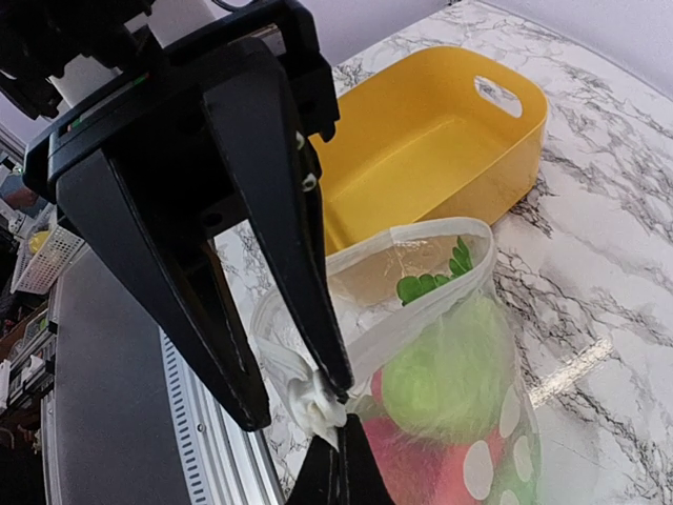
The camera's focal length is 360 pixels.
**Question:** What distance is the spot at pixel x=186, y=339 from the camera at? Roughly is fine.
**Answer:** 0.07 m

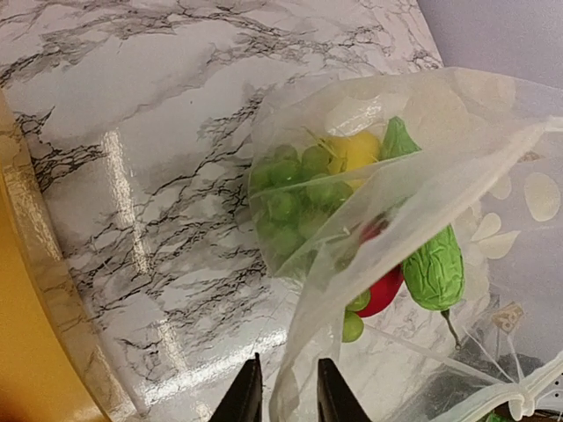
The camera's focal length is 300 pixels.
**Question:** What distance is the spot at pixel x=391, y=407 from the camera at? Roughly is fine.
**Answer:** 0.32 m

